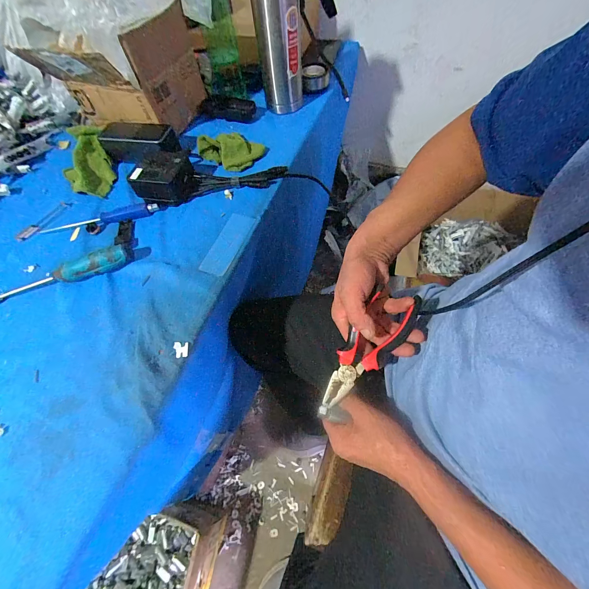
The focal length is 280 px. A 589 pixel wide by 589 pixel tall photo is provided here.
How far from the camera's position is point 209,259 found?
0.402 metres

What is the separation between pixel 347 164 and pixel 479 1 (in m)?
0.425

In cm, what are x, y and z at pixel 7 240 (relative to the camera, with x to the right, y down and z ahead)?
(-46.3, -8.8, 45.0)

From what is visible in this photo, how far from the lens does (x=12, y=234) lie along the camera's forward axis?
1.492 feet

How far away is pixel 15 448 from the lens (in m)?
0.300

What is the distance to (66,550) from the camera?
0.251 metres

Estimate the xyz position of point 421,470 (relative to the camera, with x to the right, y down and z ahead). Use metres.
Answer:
(0.124, 0.173, 0.273)

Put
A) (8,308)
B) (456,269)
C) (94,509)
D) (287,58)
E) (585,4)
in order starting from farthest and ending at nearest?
(456,269) → (585,4) → (287,58) → (8,308) → (94,509)

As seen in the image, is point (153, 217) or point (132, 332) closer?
point (132, 332)

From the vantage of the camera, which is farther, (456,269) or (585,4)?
(456,269)

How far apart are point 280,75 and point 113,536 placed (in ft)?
2.306

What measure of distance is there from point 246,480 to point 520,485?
0.764 m

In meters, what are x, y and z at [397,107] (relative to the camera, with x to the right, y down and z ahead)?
(0.289, -0.525, 0.784)

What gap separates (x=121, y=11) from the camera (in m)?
0.452

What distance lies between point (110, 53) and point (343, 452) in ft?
2.300

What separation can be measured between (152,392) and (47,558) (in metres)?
0.154

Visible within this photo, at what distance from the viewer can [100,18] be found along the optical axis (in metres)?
0.458

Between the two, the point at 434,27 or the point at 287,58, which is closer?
the point at 287,58

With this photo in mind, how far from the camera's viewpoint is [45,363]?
1.131 ft

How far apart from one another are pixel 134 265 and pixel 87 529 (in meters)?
0.297

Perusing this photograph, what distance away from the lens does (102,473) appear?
10.91 inches

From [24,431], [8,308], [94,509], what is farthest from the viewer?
[8,308]

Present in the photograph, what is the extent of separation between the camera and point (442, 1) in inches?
23.65
